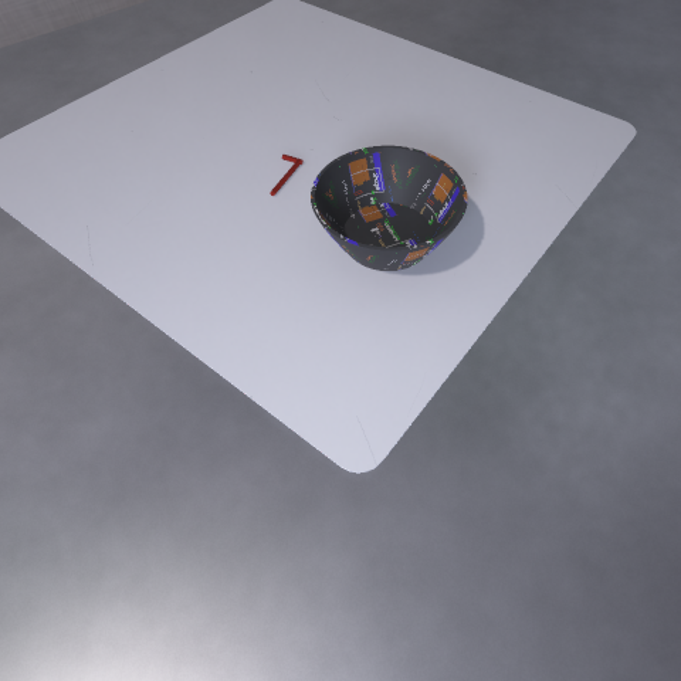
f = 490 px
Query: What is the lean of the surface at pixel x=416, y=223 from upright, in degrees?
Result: 90°
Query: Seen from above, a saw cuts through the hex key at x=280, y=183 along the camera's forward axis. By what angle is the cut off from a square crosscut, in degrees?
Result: 64°
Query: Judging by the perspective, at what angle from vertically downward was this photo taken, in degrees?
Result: 34°
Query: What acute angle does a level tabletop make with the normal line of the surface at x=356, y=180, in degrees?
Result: 26°
